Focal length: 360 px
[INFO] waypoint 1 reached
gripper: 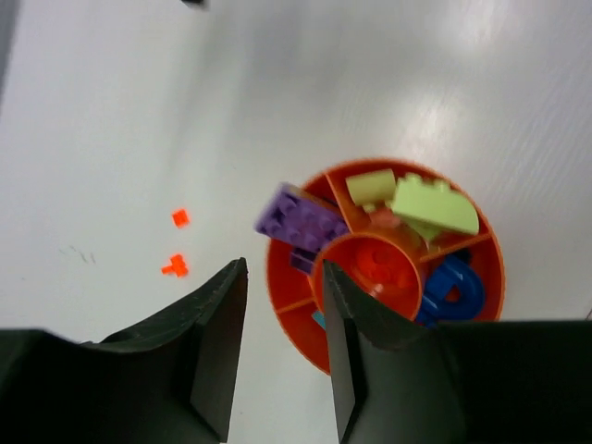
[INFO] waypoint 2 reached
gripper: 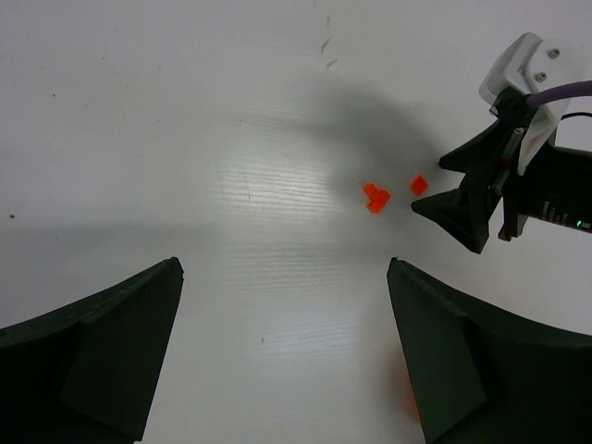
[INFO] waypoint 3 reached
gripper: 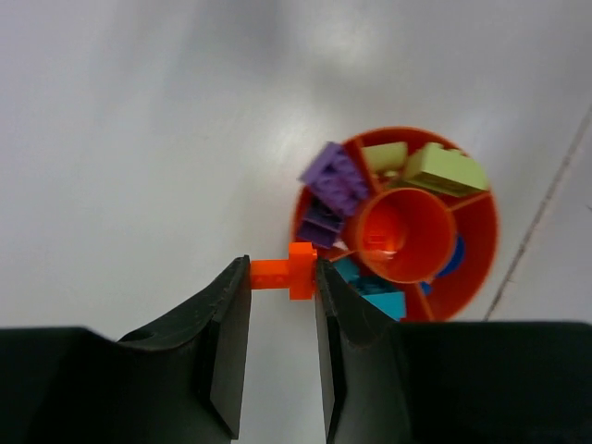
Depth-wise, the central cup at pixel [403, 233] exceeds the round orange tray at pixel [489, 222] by 0.052 m.
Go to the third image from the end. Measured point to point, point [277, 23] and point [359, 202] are 0.199 m apart.
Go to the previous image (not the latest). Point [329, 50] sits 0.329 m from the camera.
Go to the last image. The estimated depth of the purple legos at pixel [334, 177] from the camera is 0.234 m.
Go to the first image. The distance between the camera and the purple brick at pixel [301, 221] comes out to 0.225 m.
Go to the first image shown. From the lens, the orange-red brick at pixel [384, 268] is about 0.249 m away.
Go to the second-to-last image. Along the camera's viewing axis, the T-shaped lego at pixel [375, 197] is 0.355 m out.
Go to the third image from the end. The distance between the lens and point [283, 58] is 0.333 m.
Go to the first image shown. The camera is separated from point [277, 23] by 0.333 m.
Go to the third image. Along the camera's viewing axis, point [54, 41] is 0.334 m out.
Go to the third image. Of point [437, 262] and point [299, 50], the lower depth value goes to point [437, 262].
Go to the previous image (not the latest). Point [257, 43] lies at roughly 0.304 m from the camera.
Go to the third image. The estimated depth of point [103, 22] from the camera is 0.334 m.
